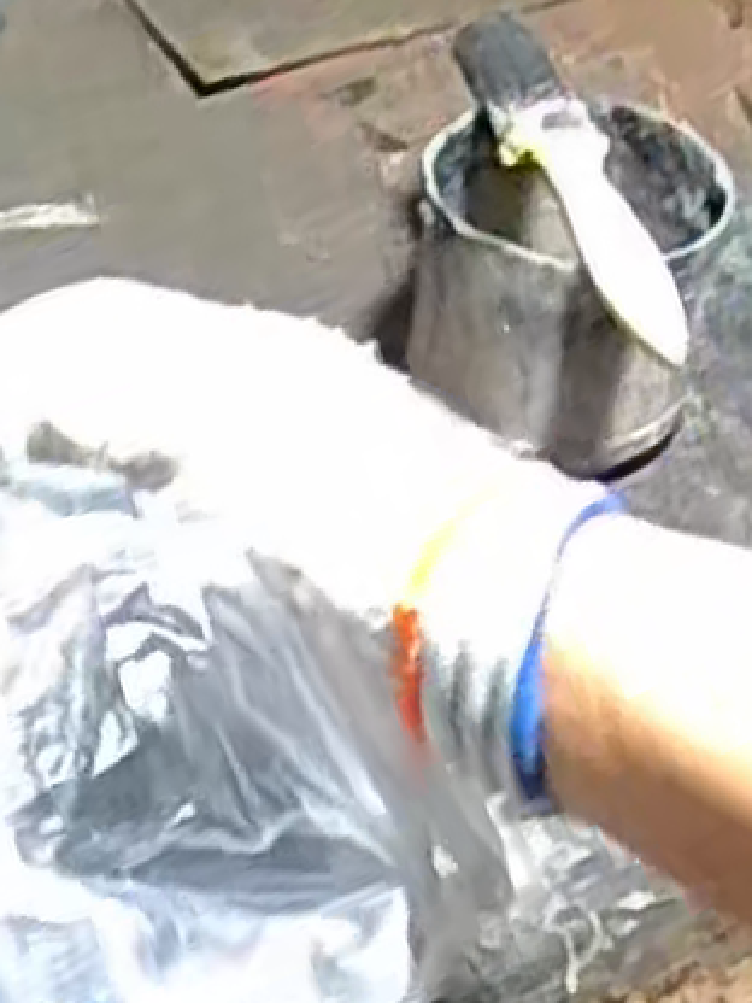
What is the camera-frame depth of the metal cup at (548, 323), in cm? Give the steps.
Edge pixels: (594, 100), (592, 476)
Real span parallel to the image plane ~ 11.6 cm
Span in pixels = sqrt((594 - 592)**2 + (476 - 100)**2) = 376 px
Focal length ~ 1850 px
Distance from the camera = focal length * real span / span in pixels = 1850 * 11.6 / 376 = 57.1 cm
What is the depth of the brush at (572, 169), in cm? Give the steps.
Edge pixels: (457, 32), (689, 348)
Real span parallel to the image plane ~ 11.3 cm
Span in pixels = sqrt((689 - 457)**2 + (348 - 32)**2) = 392 px
Distance from the camera = focal length * real span / span in pixels = 1850 * 11.3 / 392 = 53.3 cm
